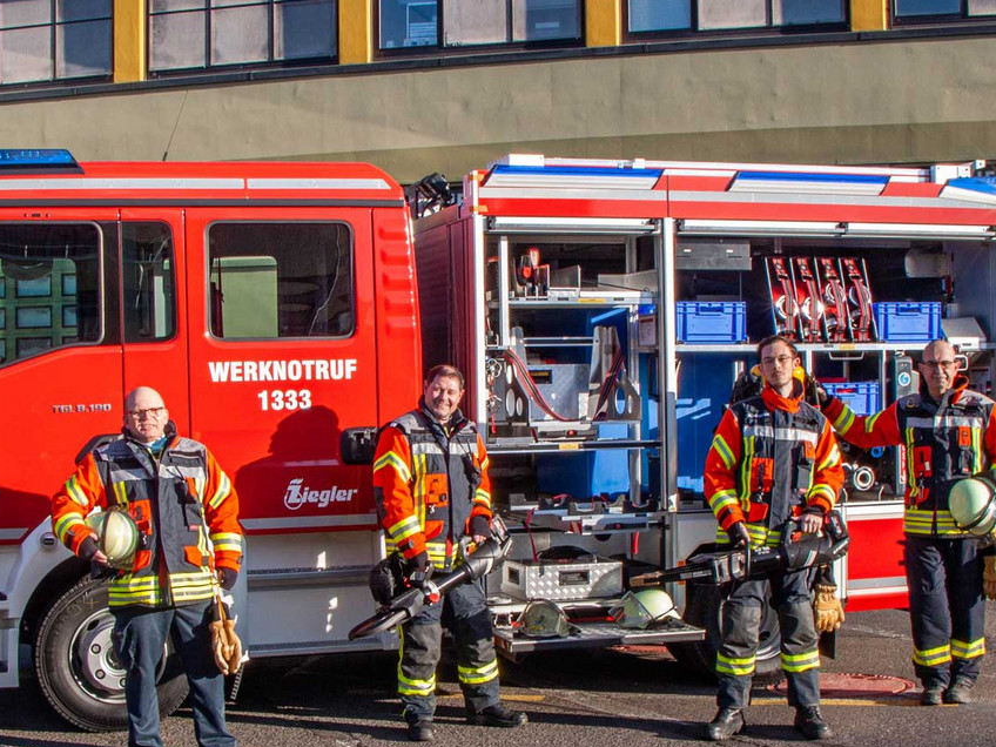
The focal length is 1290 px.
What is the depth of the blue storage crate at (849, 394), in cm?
726.2
